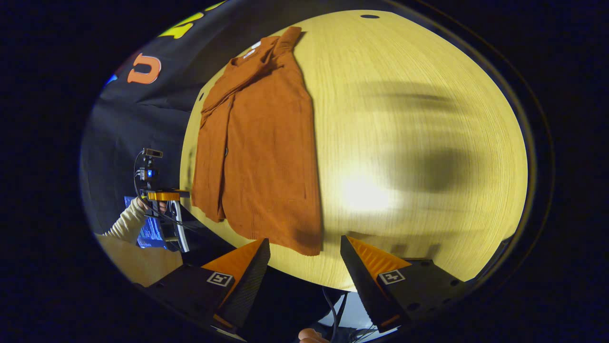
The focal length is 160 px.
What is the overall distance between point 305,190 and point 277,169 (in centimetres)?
5.3

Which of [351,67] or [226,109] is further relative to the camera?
[226,109]

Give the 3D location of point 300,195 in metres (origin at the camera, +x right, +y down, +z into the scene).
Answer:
(-0.005, 0.026, 0.176)

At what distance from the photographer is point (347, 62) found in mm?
156

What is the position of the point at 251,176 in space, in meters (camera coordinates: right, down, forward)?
(-0.083, 0.002, 0.228)

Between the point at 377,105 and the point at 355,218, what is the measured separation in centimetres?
13.9

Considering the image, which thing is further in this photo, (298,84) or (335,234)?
(298,84)

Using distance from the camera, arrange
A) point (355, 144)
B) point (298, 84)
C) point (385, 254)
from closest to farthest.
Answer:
point (385, 254) → point (355, 144) → point (298, 84)

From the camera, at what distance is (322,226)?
0.168 metres

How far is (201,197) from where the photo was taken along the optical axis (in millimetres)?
366

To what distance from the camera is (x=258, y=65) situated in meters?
0.210

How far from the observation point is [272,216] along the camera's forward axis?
197mm

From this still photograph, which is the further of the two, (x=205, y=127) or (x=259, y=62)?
(x=205, y=127)

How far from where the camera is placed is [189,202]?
497mm

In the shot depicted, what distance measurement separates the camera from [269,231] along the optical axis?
7.93 inches

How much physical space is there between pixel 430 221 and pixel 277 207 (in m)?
0.180

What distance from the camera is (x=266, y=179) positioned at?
20.8cm

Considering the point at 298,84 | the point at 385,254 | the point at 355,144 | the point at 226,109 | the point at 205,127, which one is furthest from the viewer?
the point at 205,127

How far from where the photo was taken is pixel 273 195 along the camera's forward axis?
19.9cm

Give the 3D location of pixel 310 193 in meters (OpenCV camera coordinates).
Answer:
(0.006, 0.023, 0.169)

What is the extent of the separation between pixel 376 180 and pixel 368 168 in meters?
0.016

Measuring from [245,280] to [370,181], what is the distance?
0.141 meters

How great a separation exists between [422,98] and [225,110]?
0.384m
